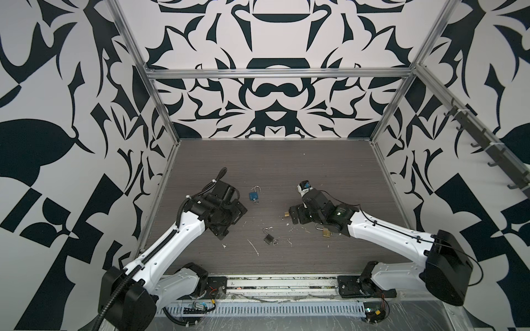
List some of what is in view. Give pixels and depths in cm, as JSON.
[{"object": "white slotted cable duct", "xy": [175, 310], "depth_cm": 71.3}]
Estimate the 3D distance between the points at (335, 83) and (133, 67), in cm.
91.2
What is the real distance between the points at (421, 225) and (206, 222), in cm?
92.9
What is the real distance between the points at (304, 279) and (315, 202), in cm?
35.4
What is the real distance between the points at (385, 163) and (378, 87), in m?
0.431
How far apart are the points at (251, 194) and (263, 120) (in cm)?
43.4
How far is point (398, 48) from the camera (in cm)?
89.2
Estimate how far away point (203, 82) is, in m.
1.006
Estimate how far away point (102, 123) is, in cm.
72.4
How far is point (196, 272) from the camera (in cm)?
65.6
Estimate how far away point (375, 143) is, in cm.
129.2
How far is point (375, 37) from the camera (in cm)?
85.5
